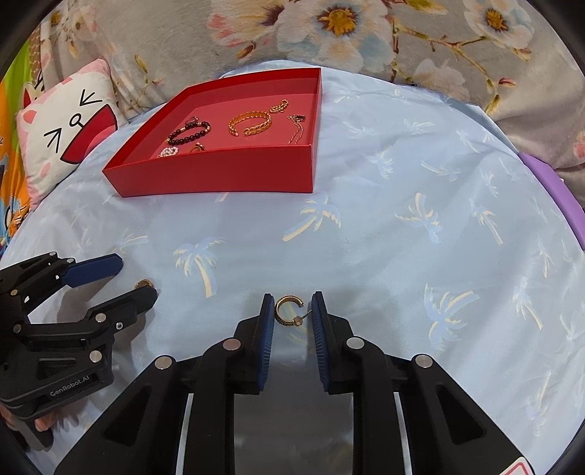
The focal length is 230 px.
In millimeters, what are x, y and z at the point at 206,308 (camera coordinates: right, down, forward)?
(-54, 39, 129)

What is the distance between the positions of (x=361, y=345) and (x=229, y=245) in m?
0.12

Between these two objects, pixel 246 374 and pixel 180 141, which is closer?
pixel 246 374

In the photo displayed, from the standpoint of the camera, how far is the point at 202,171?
177 mm

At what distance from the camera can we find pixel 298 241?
0.16 m

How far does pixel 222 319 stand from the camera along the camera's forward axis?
0.406ft

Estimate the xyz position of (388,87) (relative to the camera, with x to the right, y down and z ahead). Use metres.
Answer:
(0.162, -0.271, 0.293)

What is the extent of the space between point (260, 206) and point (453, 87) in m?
0.45

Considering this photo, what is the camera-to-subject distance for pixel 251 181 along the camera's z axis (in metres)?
0.18

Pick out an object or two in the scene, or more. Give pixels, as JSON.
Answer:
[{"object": "cat-face cushion", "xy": [65, 132]}, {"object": "flowered blanket", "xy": [347, 33]}]

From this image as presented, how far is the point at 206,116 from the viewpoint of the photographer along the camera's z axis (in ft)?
1.01

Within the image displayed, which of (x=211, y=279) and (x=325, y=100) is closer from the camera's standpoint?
(x=211, y=279)

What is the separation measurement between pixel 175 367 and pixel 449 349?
138 millimetres

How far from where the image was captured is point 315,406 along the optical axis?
9.0cm

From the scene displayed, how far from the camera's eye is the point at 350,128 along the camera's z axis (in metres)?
0.26

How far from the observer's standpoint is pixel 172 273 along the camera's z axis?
146 mm

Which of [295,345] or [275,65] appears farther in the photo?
[275,65]

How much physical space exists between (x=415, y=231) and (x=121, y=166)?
28.1 cm
